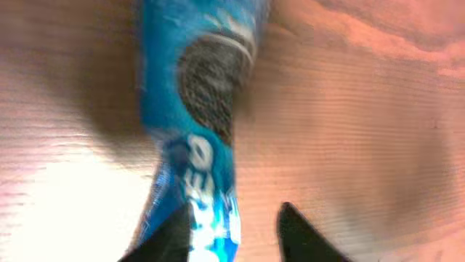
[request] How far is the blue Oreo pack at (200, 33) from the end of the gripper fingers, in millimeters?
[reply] Roughly 68 mm.
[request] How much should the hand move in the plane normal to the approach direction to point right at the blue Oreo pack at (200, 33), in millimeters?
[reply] 9 mm to the left, 67 mm up.
